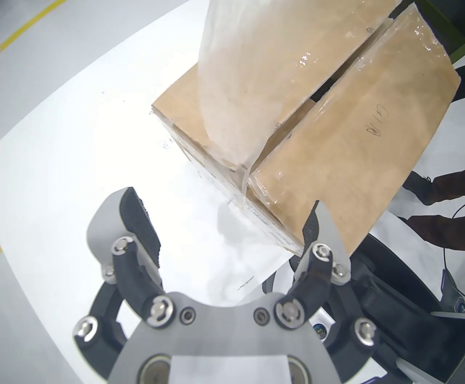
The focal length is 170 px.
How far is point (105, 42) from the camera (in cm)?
36.5
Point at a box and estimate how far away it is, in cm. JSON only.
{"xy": [351, 154], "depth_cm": 16.4}
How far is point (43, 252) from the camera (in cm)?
31.2
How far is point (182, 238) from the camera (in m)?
0.318
